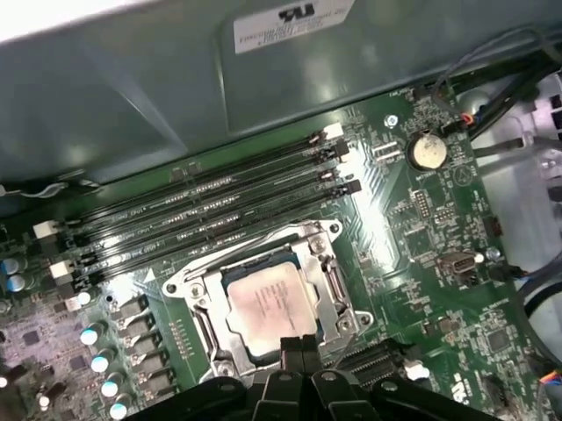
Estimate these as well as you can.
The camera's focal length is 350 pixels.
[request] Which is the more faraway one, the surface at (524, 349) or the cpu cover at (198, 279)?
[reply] The surface at (524, 349)
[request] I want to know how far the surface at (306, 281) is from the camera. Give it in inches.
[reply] 7.4 inches
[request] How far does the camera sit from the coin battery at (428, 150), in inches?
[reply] 7.7 inches
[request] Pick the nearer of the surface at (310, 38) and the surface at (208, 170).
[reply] The surface at (310, 38)
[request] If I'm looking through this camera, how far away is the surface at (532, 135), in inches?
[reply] 8.8 inches
